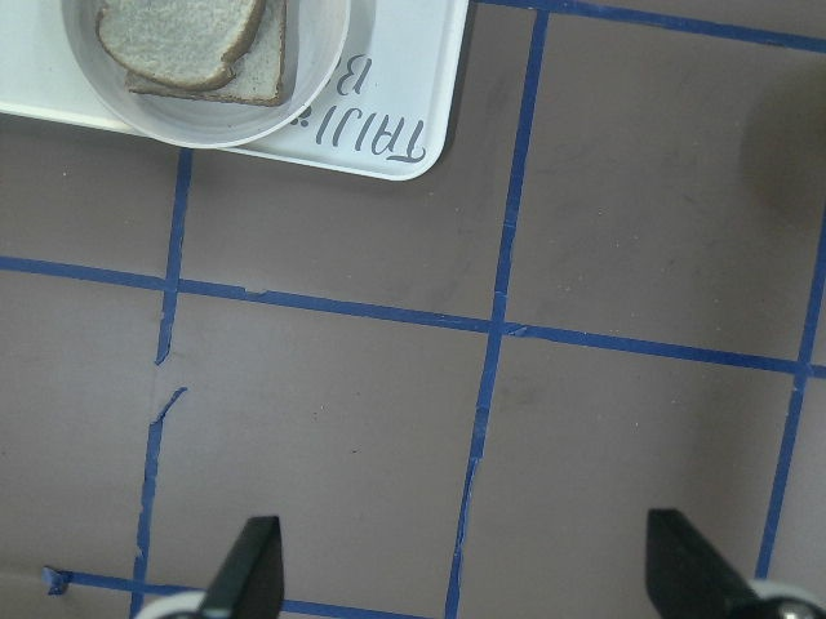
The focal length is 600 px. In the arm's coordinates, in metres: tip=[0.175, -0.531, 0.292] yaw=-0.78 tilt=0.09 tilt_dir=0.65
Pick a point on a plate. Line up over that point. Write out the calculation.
Plate: at (316, 22)
Where the gripper would land: (428, 379)
Gap right in the image ~ -0.074 m
Gap up in the image ~ 0.258 m
Image right, in the arm's axes = (cos(yaw), sin(yaw)) = (cos(-0.78), sin(-0.78)) = (0.711, -0.703)
Image up, in the arm's axes = (-sin(yaw), cos(yaw)) = (0.703, 0.711)
Move = gap right * image right + gap up * image up = -0.074 * (0.711, -0.703) + 0.258 * (0.703, 0.711) = (0.129, 0.235) m
Goal = tip + move = (0.175, -0.531) + (0.129, 0.235) = (0.304, -0.296) m
Length of the move = sqrt(0.129**2 + 0.235**2) = 0.268 m
Already lined up (within 0.02 m)? 0.268 >= 0.02, so no
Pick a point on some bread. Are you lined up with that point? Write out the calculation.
Bread: at (178, 44)
Where the gripper would land: (428, 379)
Gap right in the image ~ -0.161 m
Gap up in the image ~ 0.232 m
Image right, in the arm's axes = (cos(yaw), sin(yaw)) = (cos(-0.78), sin(-0.78)) = (0.711, -0.703)
Image up, in the arm's axes = (-sin(yaw), cos(yaw)) = (0.703, 0.711)
Move = gap right * image right + gap up * image up = -0.161 * (0.711, -0.703) + 0.232 * (0.703, 0.711) = (0.049, 0.278) m
Goal = tip + move = (0.175, -0.531) + (0.049, 0.278) = (0.224, -0.253) m
Length of the move = sqrt(0.049**2 + 0.278**2) = 0.282 m
Lined up (within 0.02 m)? 0.282 >= 0.02, so no
